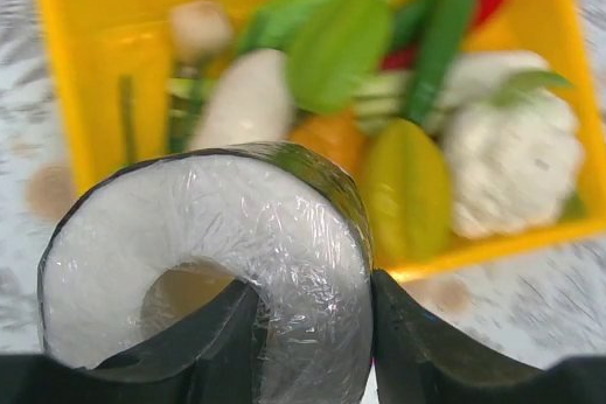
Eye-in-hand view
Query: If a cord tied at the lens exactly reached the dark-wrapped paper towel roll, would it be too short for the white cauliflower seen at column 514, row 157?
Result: Yes
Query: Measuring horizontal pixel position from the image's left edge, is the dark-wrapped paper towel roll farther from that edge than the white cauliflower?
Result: No
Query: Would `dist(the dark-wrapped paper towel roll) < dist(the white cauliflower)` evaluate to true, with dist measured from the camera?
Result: Yes
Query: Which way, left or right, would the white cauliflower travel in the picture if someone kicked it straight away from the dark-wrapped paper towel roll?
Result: Right
